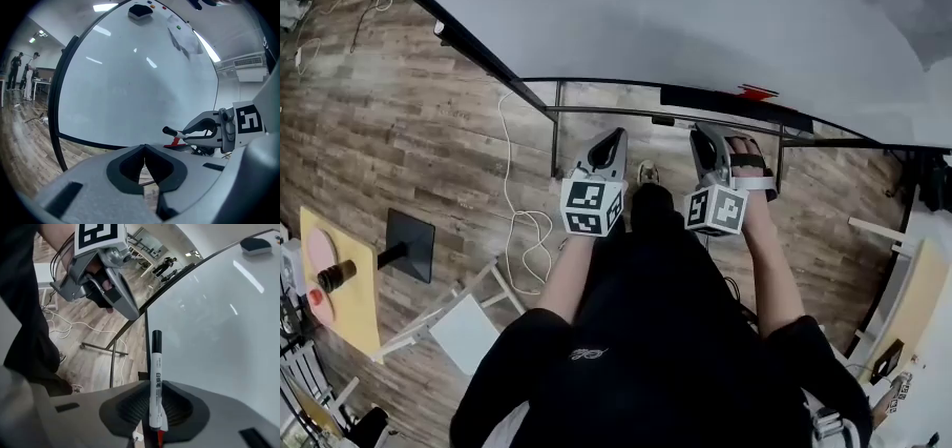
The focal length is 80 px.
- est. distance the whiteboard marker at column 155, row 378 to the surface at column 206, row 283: 30.1 cm
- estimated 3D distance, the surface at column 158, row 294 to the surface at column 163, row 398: 41.1 cm
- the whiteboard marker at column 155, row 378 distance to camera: 10.9 cm
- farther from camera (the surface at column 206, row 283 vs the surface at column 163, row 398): the surface at column 206, row 283
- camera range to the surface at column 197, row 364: 14.9 cm
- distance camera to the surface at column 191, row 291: 22.4 cm
